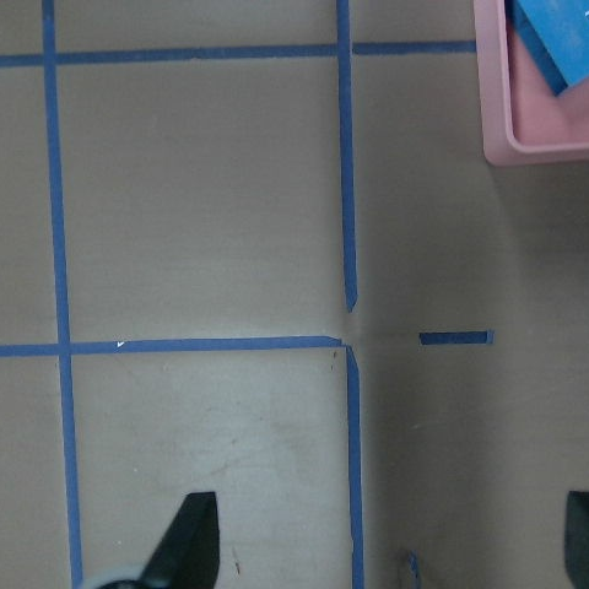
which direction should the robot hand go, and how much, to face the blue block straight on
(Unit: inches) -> 5.9 inches to the right and 8.4 inches up, then it's aligned.
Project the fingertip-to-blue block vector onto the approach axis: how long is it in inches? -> About 11.6 inches, forward only.
